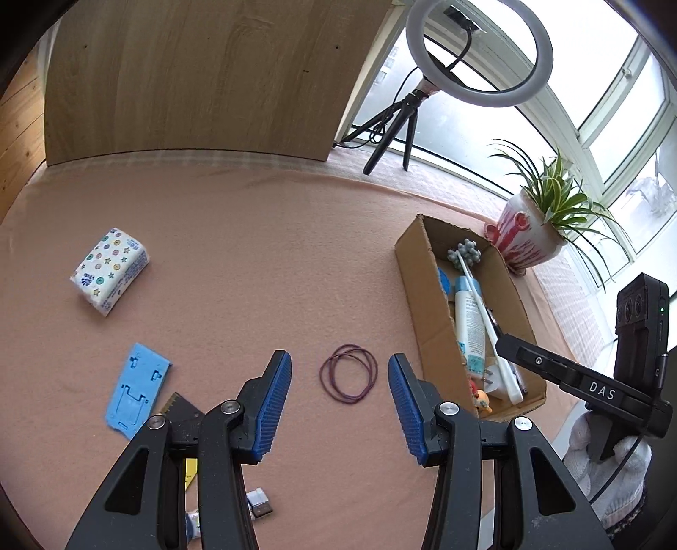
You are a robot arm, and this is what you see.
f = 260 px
> Depth estimate for the potted plant located at (533, 231), please. Don't use digits.
thirty-nine centimetres
> How much is the distance from the potted plant located at (533, 231) to the pink cloth located at (254, 262)? Don't use digits.
forty-eight centimetres
> Work out whether the surface at (231, 379) or the pink cloth located at (254, 262) is the more distant one.
the pink cloth located at (254, 262)
